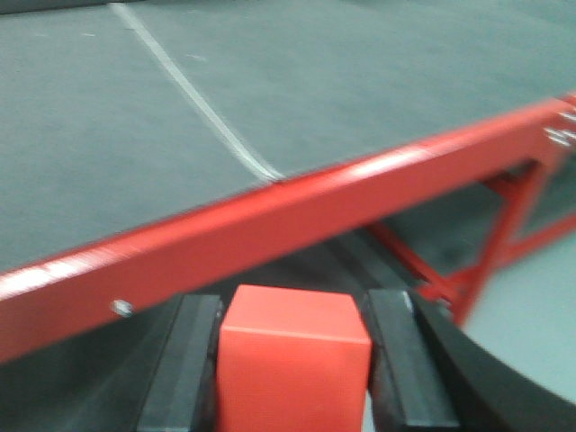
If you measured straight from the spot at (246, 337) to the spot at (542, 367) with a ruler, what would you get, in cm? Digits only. 148.0
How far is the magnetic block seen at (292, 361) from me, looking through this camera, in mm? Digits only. 93
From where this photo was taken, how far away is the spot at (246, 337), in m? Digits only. 0.093
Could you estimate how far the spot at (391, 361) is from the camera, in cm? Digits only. 8.5
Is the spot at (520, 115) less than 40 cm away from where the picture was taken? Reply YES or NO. NO
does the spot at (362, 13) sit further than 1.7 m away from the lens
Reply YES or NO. NO
